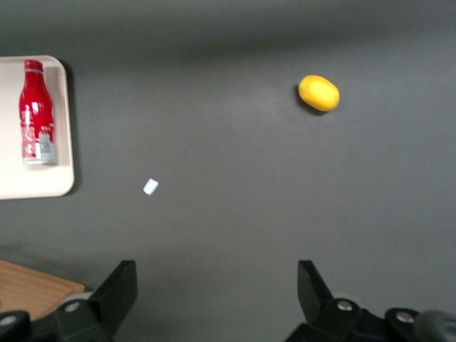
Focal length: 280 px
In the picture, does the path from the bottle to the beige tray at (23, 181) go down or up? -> down
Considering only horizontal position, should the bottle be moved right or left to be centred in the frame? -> right
